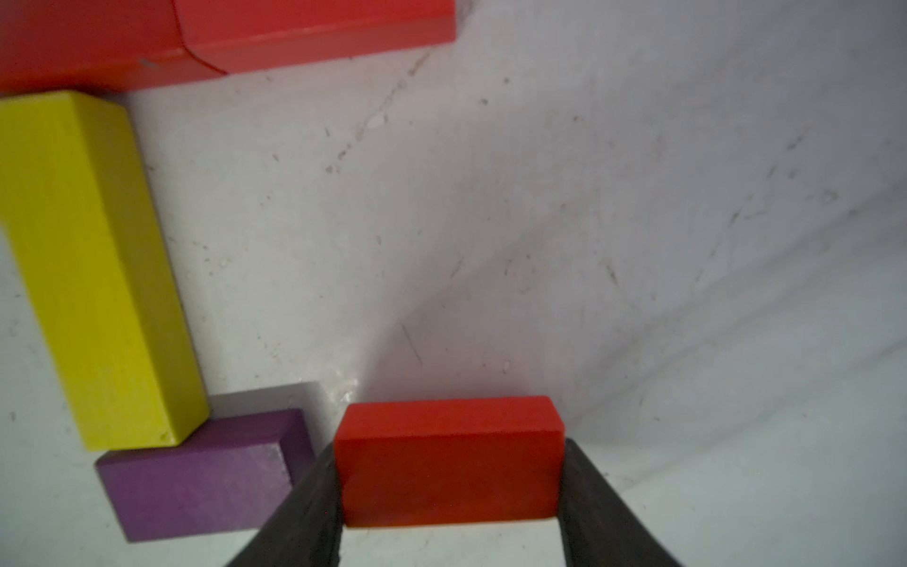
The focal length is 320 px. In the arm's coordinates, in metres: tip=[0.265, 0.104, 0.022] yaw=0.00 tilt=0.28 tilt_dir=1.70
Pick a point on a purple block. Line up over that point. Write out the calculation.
Purple block: at (195, 476)
Where the gripper would land: (450, 459)
Offset right in the image ~ -0.076 m
Offset up in the image ~ -0.006 m
Image right, in the arm's axes = (cos(yaw), sin(yaw)) = (cos(0.00), sin(0.00)) = (1.000, 0.000)
Image up, in the arm's axes = (-sin(yaw), cos(yaw)) = (0.000, 1.000)
Move = offset right * image right + offset up * image up = -0.076 * (1.000, 0.000) + (-0.006) * (0.000, 1.000) = (-0.076, -0.006) m
Goal = tip + move = (0.265, 0.104) + (-0.076, -0.006) = (0.189, 0.098) m
Distance to move = sqrt((-0.076)**2 + (-0.006)**2) = 0.076 m
Lined up to begin with (within 0.02 m)? 0.076 >= 0.02, so no
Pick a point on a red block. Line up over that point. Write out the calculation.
Red block: at (449, 438)
Where the gripper would land: (450, 459)
Offset right in the image ~ 0.000 m
Offset up in the image ~ 0.013 m
Image right, in the arm's axes = (cos(yaw), sin(yaw)) = (cos(0.00), sin(0.00)) = (1.000, 0.000)
Image up, in the arm's axes = (-sin(yaw), cos(yaw)) = (0.000, 1.000)
Move = offset right * image right + offset up * image up = 0.000 * (1.000, 0.000) + 0.013 * (0.000, 1.000) = (0.000, 0.013) m
Goal = tip + move = (0.265, 0.104) + (0.000, 0.013) = (0.265, 0.117) m
Distance to move = sqrt(0.000**2 + 0.013**2) = 0.013 m
Lined up to begin with (within 0.02 m)? 0.013 < 0.02, so yes
